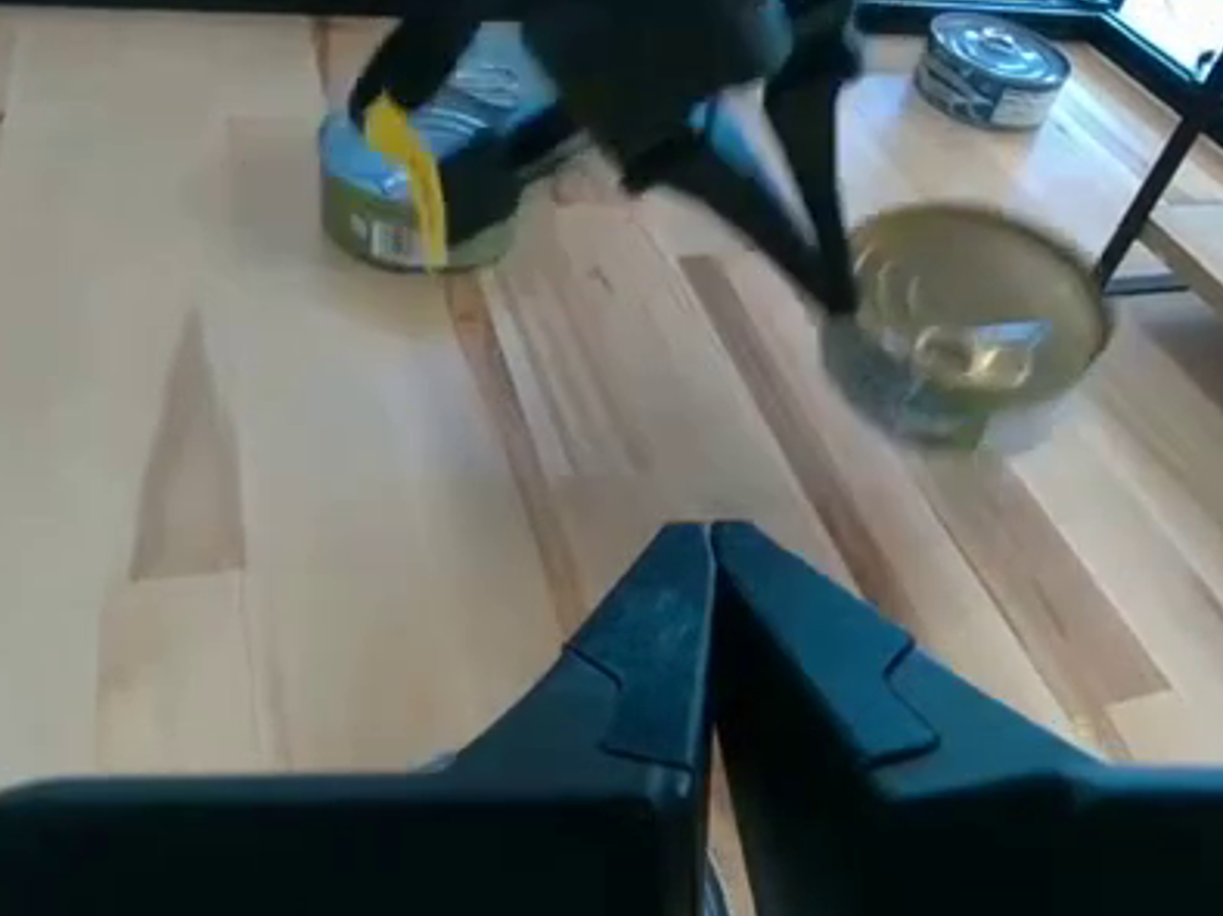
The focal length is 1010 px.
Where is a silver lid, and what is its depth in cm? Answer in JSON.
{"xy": [982, 41], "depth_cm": 59.7}
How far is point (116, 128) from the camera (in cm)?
42.8
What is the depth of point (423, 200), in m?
0.28
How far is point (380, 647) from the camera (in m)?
0.28
